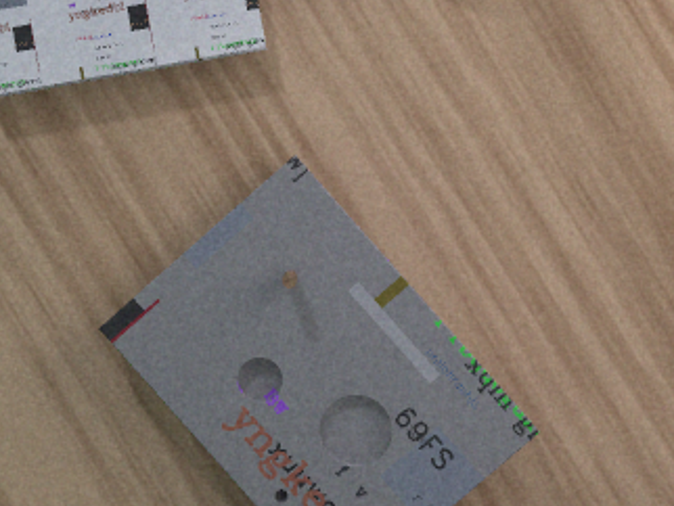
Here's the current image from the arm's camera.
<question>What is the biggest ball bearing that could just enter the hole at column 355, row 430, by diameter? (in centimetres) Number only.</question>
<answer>3.1</answer>
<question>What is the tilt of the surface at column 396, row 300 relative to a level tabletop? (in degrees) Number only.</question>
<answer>0</answer>
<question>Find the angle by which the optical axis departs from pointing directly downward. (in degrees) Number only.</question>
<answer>6</answer>
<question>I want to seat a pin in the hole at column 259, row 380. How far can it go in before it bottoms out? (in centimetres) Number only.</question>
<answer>0.4</answer>
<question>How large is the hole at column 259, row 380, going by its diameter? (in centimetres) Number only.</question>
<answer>2.0</answer>
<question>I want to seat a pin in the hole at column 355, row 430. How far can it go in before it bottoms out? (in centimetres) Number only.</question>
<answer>0.3</answer>
